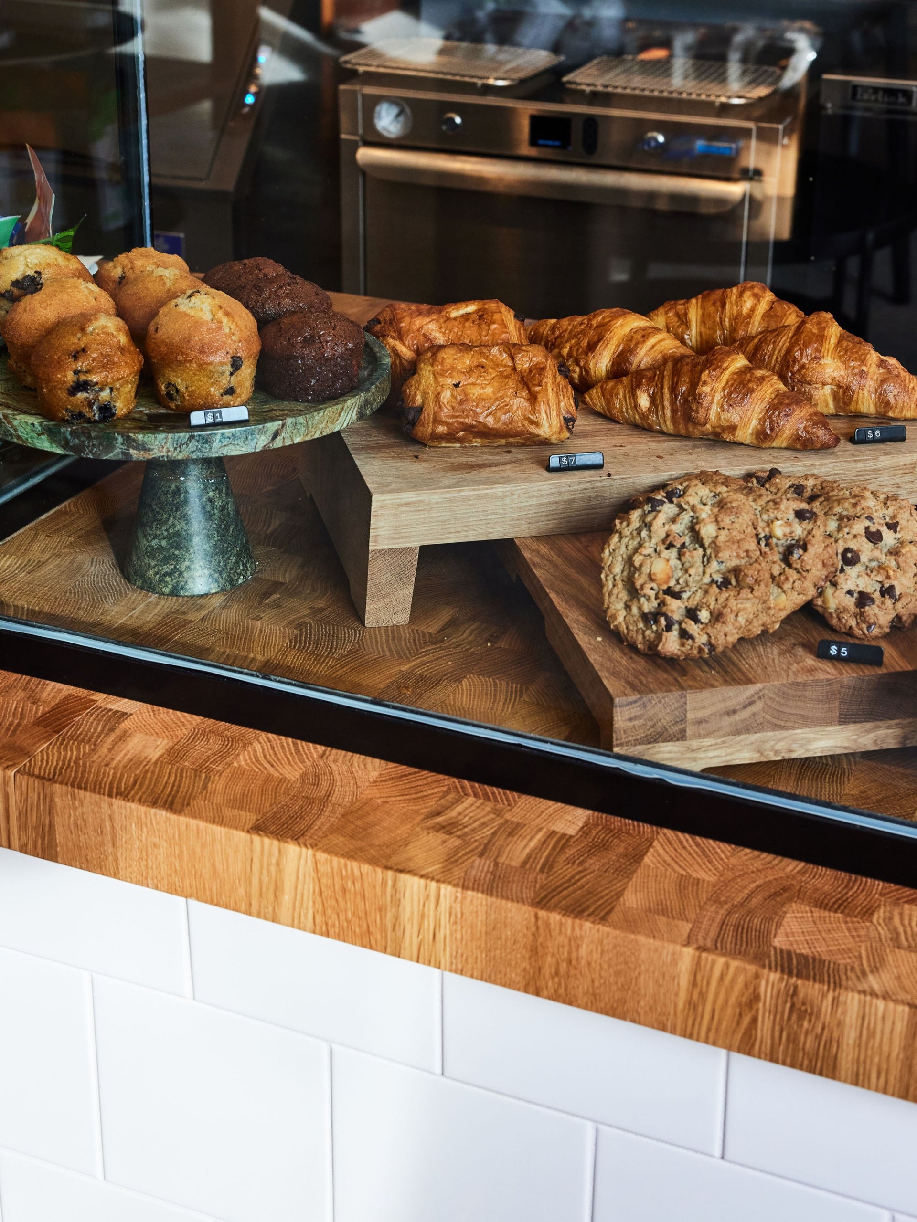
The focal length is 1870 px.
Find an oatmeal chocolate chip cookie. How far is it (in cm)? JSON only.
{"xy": [690, 570], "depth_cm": 101.6}
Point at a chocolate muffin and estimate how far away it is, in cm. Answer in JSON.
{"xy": [267, 289], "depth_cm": 113.8}
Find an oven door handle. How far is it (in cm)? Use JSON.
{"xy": [551, 181], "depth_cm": 197.7}
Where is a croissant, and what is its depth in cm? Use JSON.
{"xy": [715, 404], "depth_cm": 114.7}
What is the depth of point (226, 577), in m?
1.107
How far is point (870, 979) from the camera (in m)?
0.943
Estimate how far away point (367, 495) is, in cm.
108.6
